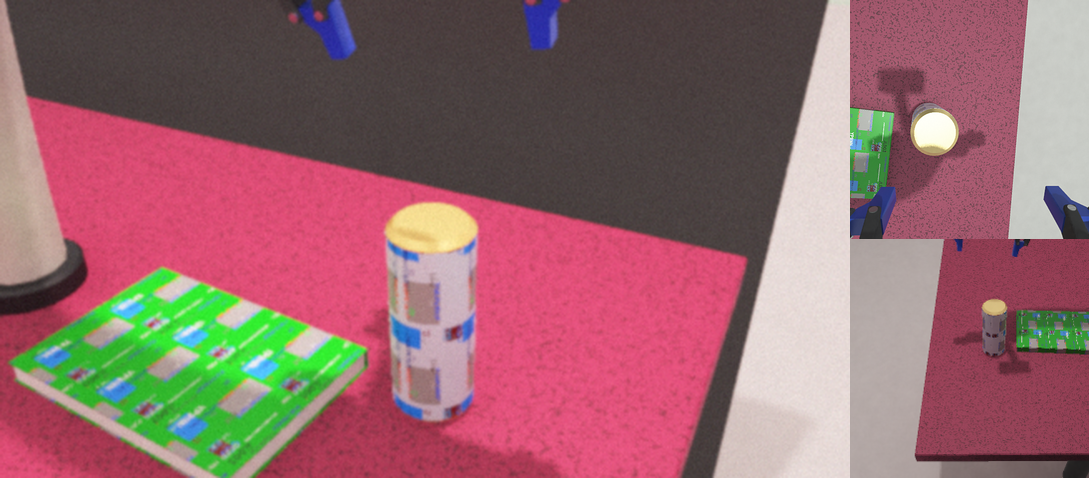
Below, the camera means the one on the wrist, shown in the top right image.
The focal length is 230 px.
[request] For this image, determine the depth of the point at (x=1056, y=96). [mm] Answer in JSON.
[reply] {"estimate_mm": 1348}
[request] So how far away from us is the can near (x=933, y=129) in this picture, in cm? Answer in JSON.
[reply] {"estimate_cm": 25.2}
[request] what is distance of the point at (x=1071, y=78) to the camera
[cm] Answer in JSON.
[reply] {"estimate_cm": 135.6}
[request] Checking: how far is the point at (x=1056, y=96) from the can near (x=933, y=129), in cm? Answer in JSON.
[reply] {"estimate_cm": 122.7}
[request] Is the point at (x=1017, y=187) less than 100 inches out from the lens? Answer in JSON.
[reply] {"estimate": true}
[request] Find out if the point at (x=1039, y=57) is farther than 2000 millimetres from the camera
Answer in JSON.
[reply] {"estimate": false}
